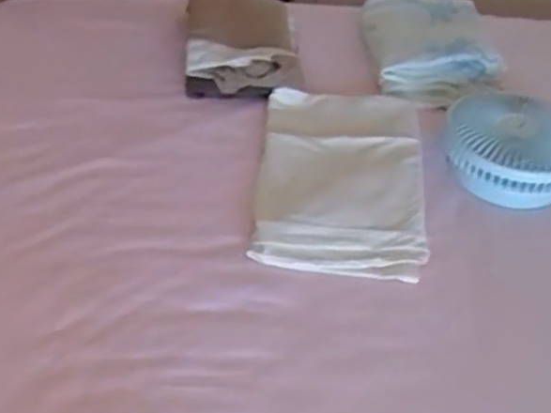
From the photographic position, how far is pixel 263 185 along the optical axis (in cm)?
82.9

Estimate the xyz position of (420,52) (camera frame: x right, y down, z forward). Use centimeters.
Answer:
(20.4, -21.5, 99.4)

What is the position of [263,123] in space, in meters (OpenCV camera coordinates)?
(-0.013, -0.105, 0.932)

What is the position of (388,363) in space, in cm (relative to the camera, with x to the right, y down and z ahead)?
(10.8, 15.1, 66.2)

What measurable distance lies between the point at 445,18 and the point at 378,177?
42.7cm

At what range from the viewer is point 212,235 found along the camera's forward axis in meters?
0.78

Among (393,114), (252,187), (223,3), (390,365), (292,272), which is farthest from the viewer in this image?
(223,3)

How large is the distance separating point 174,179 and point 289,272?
202 mm

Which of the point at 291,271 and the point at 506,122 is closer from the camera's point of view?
the point at 291,271

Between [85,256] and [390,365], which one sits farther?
[85,256]

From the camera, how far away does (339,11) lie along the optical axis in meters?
1.19

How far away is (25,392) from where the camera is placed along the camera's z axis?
0.63m

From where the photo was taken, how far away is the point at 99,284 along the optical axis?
2.371 ft

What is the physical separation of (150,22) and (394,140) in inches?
17.47

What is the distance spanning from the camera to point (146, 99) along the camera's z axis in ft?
3.23

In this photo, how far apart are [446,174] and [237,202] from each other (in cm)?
26.3

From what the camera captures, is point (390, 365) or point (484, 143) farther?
point (484, 143)

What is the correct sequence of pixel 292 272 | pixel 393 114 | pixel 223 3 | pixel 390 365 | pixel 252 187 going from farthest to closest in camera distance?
pixel 223 3
pixel 393 114
pixel 252 187
pixel 292 272
pixel 390 365

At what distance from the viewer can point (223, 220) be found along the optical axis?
79.6 centimetres

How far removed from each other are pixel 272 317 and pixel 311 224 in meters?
0.11

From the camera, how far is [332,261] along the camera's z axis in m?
0.74

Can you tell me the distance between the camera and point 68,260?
76.2cm

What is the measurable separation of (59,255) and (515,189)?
51.4cm
